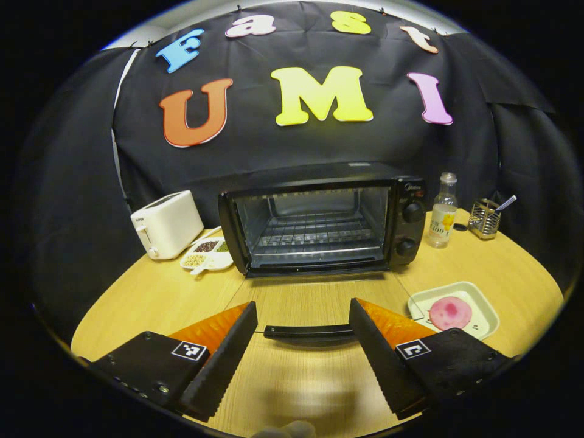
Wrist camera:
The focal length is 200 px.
What distance is the point at (413, 125) from the camera at? Tell me briefly.
Answer: Around 51.7 cm.
Is the gap between the camera and the open oven located at (319, 225) smaller than 30 cm?
Answer: No
From this vantage point, how far off is the point at (269, 279)? Tell me briefly.
Answer: Looks like 33.6 cm.
